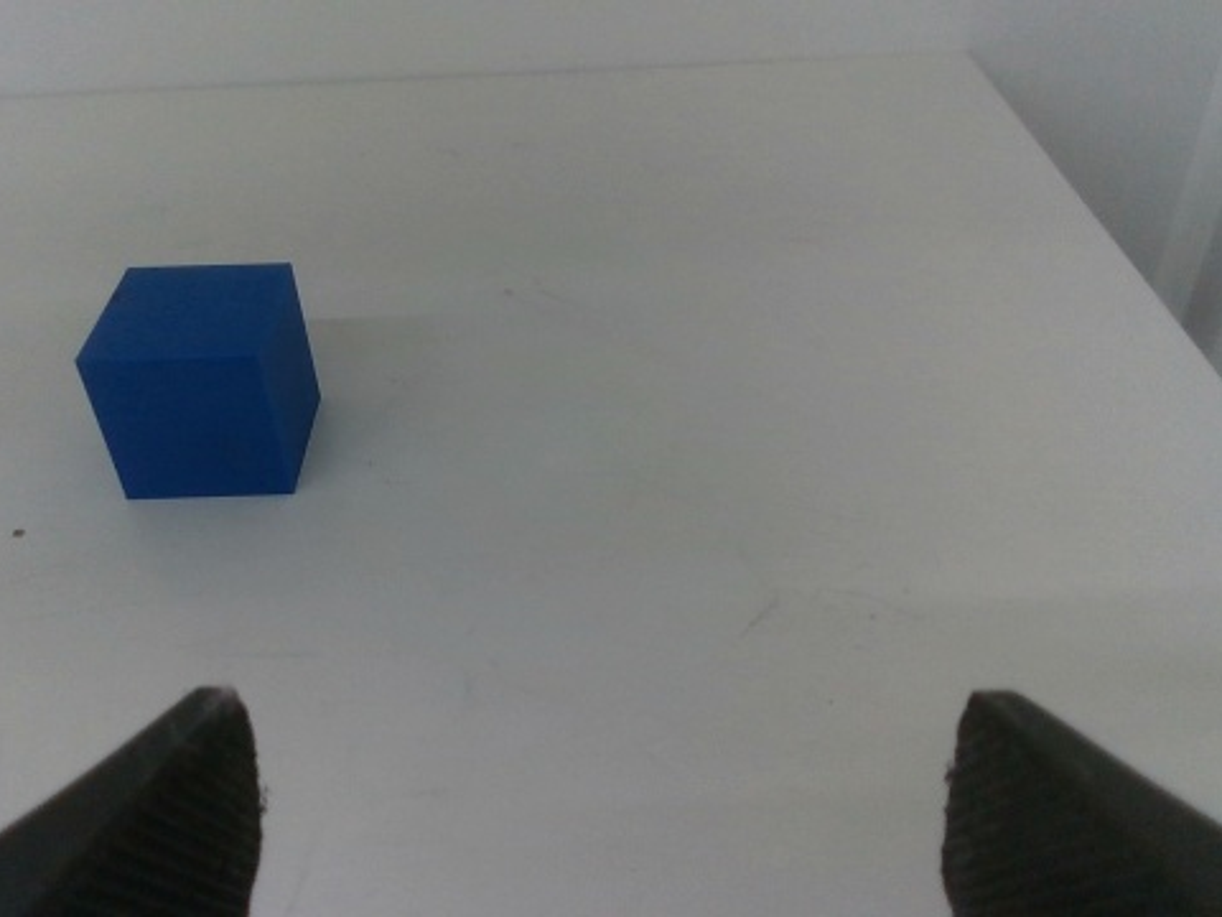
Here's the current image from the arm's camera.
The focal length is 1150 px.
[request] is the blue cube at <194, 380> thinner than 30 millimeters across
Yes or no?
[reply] No.
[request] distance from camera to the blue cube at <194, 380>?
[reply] About 32.1 centimeters.
